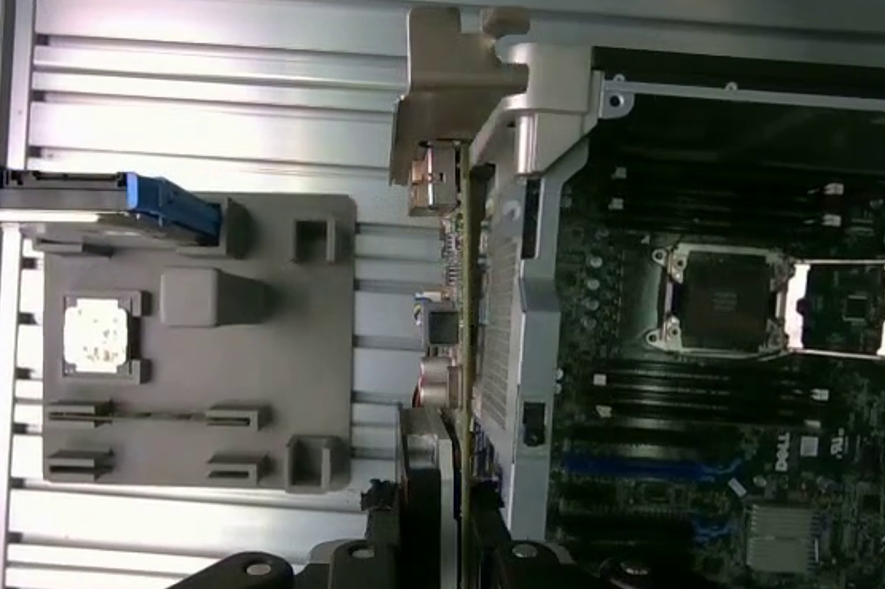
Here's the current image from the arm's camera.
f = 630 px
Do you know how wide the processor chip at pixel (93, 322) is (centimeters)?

4 cm

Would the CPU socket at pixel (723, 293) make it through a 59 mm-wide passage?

No

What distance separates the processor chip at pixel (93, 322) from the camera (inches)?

About 17 in.

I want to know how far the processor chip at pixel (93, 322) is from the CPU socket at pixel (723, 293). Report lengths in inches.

Roughly 17 in.

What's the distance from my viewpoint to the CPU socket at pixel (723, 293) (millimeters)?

422 mm from the camera.

